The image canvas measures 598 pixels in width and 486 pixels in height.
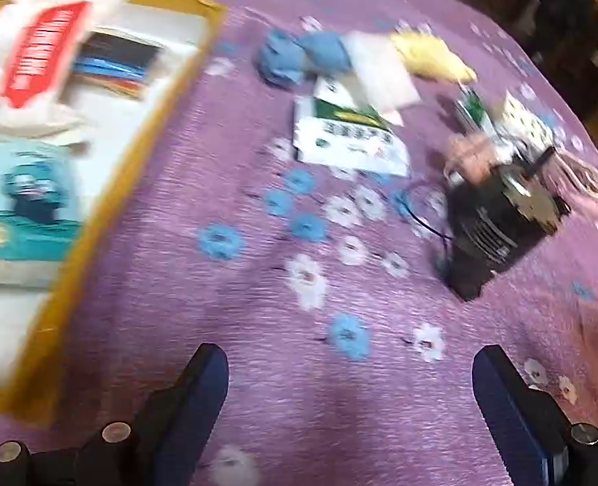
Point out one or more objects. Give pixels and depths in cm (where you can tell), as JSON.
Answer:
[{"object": "purple flowered cloth", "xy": [357, 314], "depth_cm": 19.7}, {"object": "blue soft toy", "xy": [301, 53], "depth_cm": 28.1}, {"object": "yellow box", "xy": [197, 47]}]

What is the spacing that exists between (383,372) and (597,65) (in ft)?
11.91

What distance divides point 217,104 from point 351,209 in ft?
0.36

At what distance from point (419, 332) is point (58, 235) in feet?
0.58

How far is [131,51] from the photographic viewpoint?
0.745 feet

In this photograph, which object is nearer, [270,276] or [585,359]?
[270,276]

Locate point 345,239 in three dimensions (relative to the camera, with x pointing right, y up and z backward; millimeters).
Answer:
(25, 2, -223)

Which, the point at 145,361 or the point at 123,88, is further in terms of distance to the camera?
the point at 123,88

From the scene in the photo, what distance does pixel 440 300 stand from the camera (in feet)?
0.72

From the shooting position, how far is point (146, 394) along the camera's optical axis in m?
0.14

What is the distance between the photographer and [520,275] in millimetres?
259

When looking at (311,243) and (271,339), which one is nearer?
(271,339)

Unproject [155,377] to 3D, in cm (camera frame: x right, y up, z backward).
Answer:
(-5.7, -5.2, -14.7)

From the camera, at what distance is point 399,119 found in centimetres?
32.0

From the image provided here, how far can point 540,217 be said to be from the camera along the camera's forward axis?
220 mm

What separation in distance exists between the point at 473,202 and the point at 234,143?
6.11 inches

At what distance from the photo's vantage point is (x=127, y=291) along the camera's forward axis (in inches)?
6.43

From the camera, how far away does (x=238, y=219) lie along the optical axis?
20.6cm
